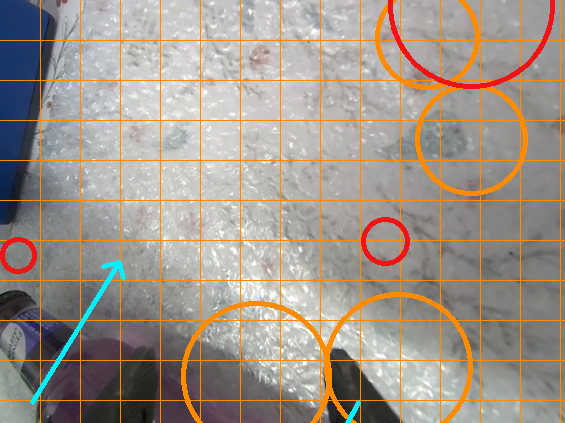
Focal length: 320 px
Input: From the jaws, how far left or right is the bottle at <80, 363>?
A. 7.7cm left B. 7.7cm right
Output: A
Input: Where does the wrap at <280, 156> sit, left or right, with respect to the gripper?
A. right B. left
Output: A
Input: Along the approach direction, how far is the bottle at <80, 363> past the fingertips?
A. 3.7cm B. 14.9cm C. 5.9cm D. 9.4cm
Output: A
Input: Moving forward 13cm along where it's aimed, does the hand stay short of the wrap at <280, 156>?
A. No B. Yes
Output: A
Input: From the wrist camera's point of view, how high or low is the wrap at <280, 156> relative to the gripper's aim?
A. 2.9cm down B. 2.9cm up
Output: B
